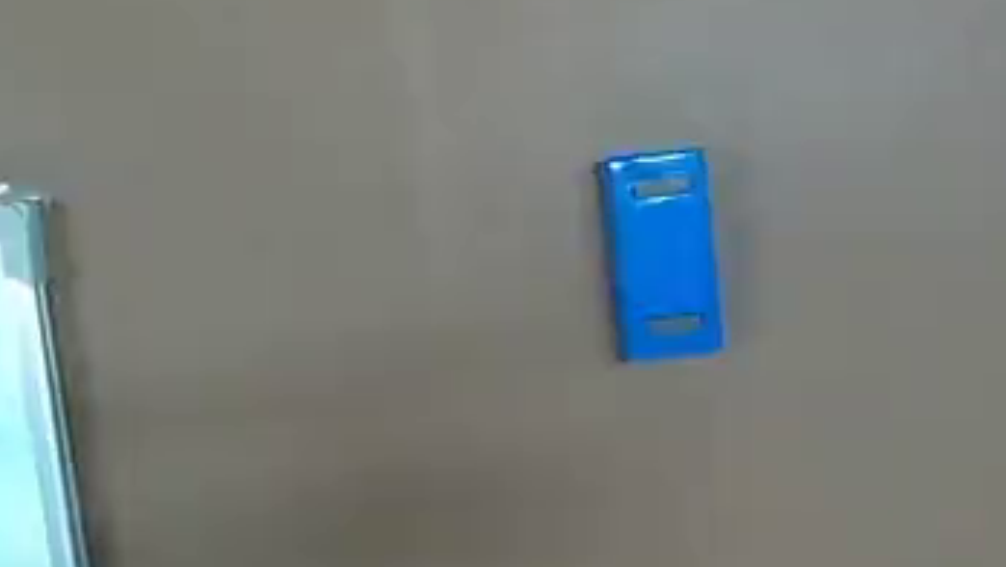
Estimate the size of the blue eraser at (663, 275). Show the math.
Real span ≈ 10.9 cm
Edges: (650, 151), (673, 358)
Span in pixels = √((673 − 650)² + (358 − 151)²) = 208 px
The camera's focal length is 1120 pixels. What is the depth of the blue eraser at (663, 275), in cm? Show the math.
Depth = focal length × real span ÷ span in pixels = 1120 × 10.9 ÷ 208 = 58.7 cm
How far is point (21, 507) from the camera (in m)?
0.609
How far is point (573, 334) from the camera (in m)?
0.619
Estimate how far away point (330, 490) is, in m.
0.621
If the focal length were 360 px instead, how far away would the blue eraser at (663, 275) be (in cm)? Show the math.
Depth = focal length × real span ÷ span in pixels = 360 × 10.9 ÷ 208 = 18.9 cm
